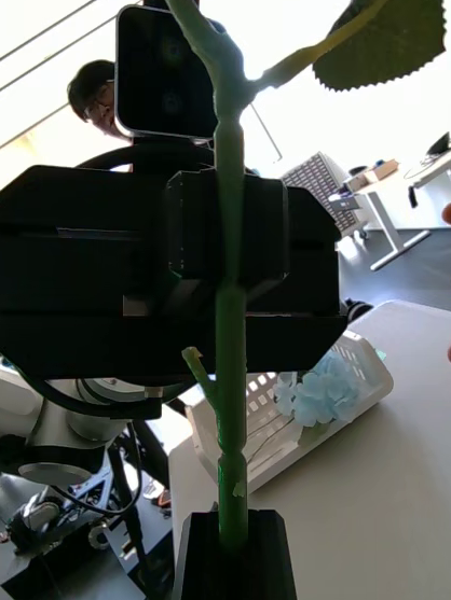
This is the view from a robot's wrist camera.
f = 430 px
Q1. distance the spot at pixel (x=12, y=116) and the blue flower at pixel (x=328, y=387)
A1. 405 centimeters.

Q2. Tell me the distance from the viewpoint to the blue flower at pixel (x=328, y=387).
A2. 71 centimeters.

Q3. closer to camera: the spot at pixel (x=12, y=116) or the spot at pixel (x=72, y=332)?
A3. The spot at pixel (x=72, y=332).

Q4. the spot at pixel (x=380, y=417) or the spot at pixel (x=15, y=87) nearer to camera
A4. The spot at pixel (x=380, y=417).

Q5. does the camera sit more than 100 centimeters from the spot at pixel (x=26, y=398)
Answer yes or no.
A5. No.

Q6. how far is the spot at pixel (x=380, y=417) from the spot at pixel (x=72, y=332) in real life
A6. 72 centimeters.

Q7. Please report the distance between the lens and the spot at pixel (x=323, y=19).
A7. 320 centimeters.

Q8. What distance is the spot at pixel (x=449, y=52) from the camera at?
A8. 241 centimeters.

